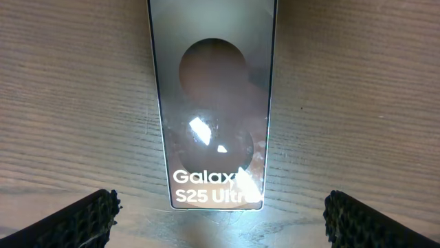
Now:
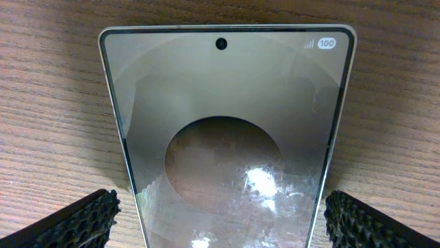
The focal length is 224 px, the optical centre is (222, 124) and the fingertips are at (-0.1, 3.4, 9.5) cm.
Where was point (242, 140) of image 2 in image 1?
[223, 57]
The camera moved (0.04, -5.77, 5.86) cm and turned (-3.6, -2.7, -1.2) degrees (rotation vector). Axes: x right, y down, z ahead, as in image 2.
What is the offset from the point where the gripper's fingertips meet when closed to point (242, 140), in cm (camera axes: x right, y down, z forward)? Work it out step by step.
Same point in image 1: (223, 57)
Lens distortion: small
Without the rotation = (223, 57) rotated by (3.6, 2.7, 1.2) degrees = (235, 41)
Parallax in y = 41 − 140 = -99 px
Pixels from centre = 41 − 124 = -83 px
Depth = (focal length × move down − pixels from centre × move ahead) ÷ parallax = (224 × (-5.77) − (-83) × 5.86) ÷ (-99) = (-1292.48 − (-486.38)) ÷ (-99) = -806.1 ÷ (-99) = 8.1 cm
Right of the camera = (x − centre x) × depth ÷ focal length = (242 − 222) × 8.1 ÷ 224 = 0.7 cm
Down from the camera = (y − centre y) × depth ÷ focal length = (140 − 124) × 8.1 ÷ 224 = 0.6 cm
Offset = (right, down, depth) − fingertips = (0.7, 0.6, 8.1) − (-0.1, 3.4, 9.5) = (0.8, -2.8, -1.4) cm
Is that point where the fingertips would close? no
